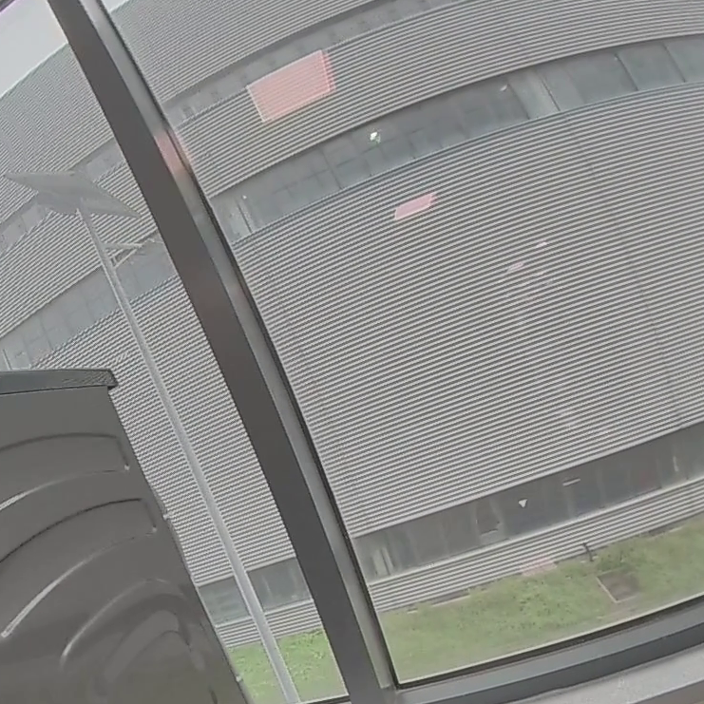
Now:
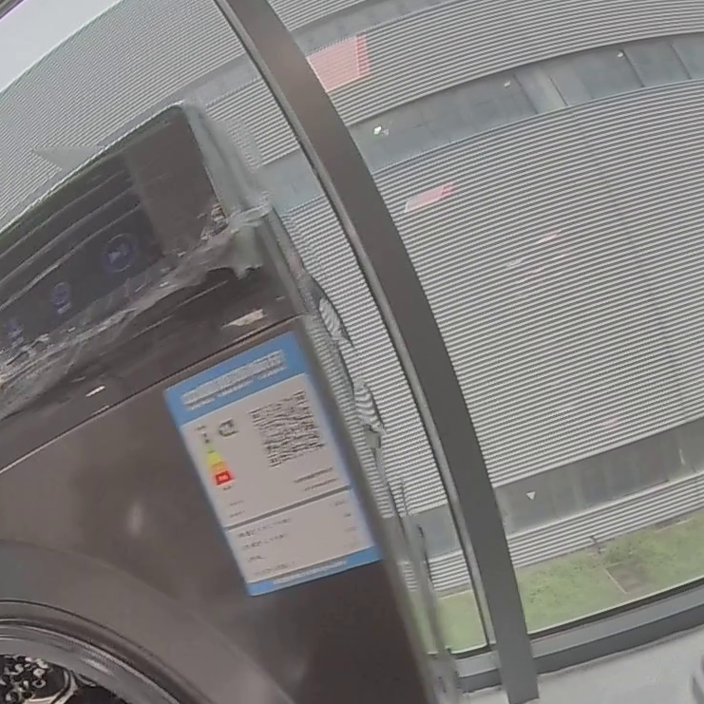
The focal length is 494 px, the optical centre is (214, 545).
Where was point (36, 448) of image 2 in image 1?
out of view
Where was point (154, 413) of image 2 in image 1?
out of view
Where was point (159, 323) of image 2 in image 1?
out of view
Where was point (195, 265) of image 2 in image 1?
out of view
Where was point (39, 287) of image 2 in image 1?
out of view
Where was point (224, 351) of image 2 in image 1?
out of view
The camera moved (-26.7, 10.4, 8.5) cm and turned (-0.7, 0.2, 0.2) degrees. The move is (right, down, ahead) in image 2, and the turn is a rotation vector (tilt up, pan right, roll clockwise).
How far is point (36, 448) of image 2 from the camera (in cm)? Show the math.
Match in image 1: out of view, so can't triangulate
Depth ≈ 26.3 cm
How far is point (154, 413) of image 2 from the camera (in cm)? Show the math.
Match in image 1: out of view, so can't triangulate
Depth ≈ 23.4 cm
